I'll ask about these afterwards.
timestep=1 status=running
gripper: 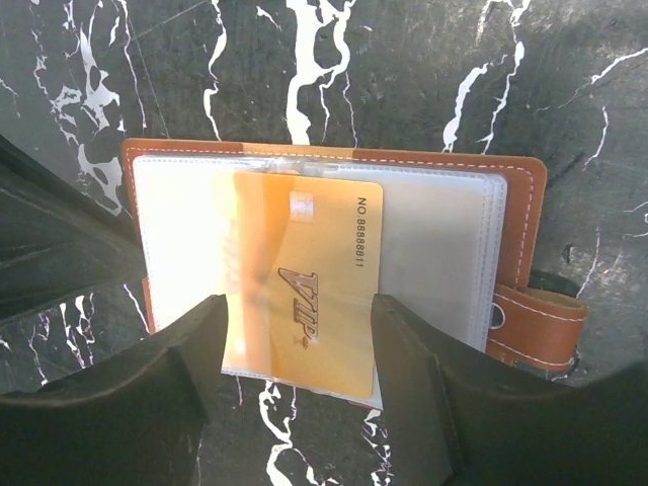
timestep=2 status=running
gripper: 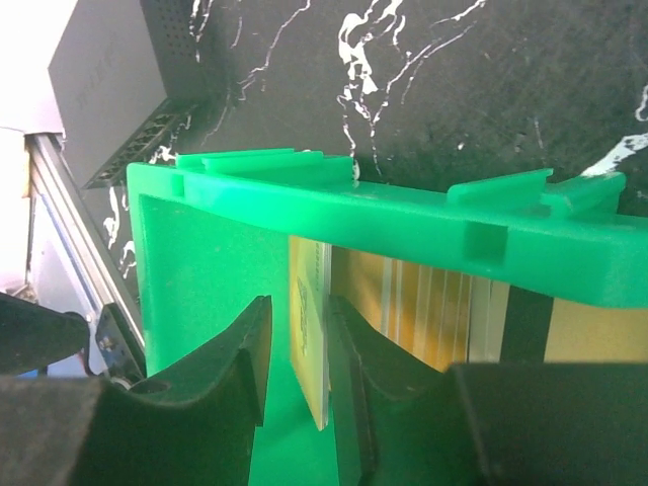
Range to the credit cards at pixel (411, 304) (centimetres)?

approximately 16.0 centimeters

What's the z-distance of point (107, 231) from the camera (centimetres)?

approximately 37.6 centimeters

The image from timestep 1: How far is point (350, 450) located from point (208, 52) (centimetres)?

approximately 17.5 centimeters

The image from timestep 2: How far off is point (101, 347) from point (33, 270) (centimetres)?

approximately 25.4 centimeters

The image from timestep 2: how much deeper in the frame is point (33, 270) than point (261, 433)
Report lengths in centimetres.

approximately 41.3 centimeters

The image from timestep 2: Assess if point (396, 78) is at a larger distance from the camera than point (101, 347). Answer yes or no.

no

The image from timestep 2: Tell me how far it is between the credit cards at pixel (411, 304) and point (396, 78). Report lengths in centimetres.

approximately 8.2 centimeters

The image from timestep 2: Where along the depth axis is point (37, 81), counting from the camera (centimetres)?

approximately 42.4 centimeters

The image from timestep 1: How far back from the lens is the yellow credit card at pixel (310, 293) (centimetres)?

approximately 16.1 centimeters

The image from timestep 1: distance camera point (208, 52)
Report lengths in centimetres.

approximately 15.9 centimeters

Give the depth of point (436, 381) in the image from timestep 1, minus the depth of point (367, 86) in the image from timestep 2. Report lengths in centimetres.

-9.0 centimeters

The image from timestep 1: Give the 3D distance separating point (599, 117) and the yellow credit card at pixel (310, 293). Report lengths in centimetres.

approximately 10.3 centimeters

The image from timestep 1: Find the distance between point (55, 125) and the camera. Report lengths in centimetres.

approximately 20.0 centimeters

